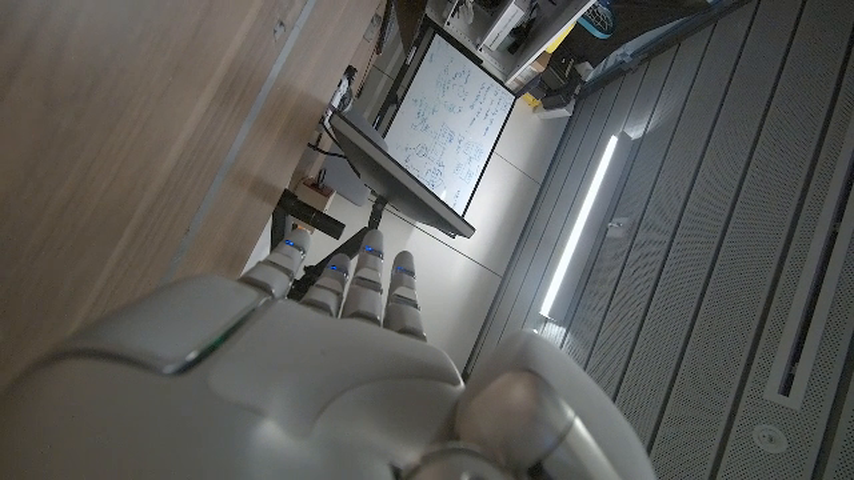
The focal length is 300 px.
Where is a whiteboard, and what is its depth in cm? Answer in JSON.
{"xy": [451, 114], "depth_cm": 220.1}
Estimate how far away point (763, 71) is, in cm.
141.7
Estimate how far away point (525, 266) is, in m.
2.441
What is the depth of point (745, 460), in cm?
96.0
